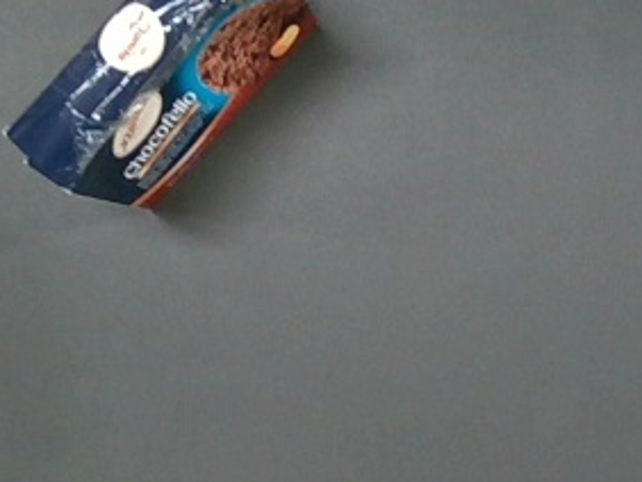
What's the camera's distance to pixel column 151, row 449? That's 565 mm.
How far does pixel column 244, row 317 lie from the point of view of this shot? About 558 mm.
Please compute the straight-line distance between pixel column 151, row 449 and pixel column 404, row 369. roughly 169 mm
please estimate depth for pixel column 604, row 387 523 mm.
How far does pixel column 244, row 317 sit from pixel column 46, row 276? The distance is about 126 mm.
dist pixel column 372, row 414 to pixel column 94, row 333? Close to 181 mm.
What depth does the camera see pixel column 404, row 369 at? 542 mm or so.
